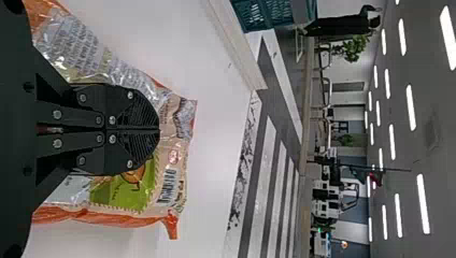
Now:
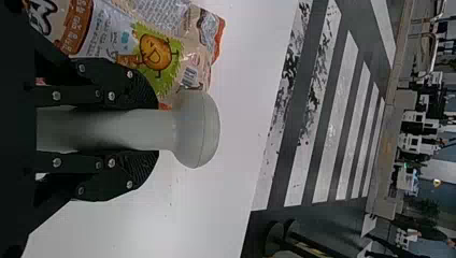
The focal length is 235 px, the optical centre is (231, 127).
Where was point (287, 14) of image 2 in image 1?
[235, 157]
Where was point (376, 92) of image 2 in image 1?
[292, 166]
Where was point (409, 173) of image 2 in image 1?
[323, 238]
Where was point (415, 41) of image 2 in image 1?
[315, 123]
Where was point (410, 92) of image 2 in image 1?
[316, 166]
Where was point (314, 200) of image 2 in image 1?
out of view
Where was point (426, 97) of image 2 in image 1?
[327, 167]
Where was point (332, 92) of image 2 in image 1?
[257, 170]
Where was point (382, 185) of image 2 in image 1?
[303, 251]
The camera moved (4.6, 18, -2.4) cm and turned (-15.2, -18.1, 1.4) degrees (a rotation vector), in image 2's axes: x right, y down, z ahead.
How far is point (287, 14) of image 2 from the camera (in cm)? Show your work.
In image 1: (235, 157)
Lens distortion: small
With the camera's turn undone = (235, 157) rotated by (15.2, 18.1, -1.4) degrees = (313, 93)
Disparity in y = 93 − 14 = 79 px
Pixels from centre = 93 − 127 = -34 px
Depth = (focal length × move down − pixels from centre × move ahead) ÷ disparity = (235 × 18 − (-34) × (-2.4)) ÷ 79 = (4230 − 81.6) ÷ 79 = 4148.4 ÷ 79 = 52.5 cm
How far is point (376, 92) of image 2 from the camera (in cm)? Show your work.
In image 1: (292, 166)
Lens distortion: small
With the camera's turn undone = (292, 166) rotated by (15.2, 18.1, -1.4) degrees = (381, 101)
Disparity in y = 101 − 92 = 9 px, too small to triangulate
Depth by eye ≈ 467.6 cm
